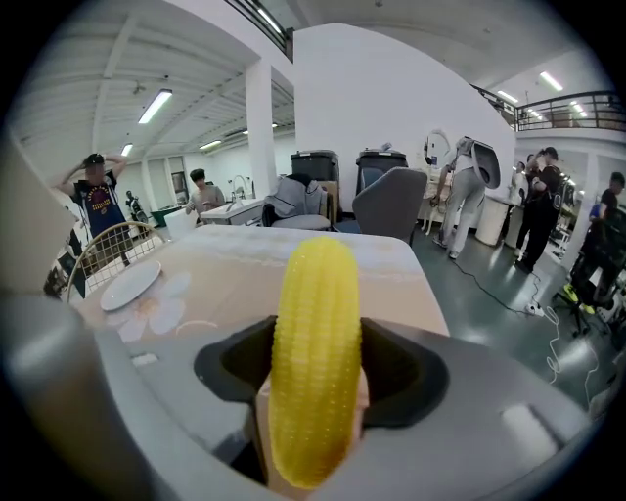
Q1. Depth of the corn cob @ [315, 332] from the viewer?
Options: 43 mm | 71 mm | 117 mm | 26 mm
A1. 71 mm

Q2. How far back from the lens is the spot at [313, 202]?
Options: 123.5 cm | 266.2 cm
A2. 123.5 cm

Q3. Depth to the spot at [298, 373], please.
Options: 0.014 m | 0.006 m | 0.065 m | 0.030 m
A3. 0.065 m

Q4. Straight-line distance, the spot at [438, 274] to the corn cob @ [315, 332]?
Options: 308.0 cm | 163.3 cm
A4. 163.3 cm

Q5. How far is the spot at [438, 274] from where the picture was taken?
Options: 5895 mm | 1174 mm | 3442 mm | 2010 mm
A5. 1174 mm

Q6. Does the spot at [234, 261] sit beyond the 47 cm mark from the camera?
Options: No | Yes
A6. No

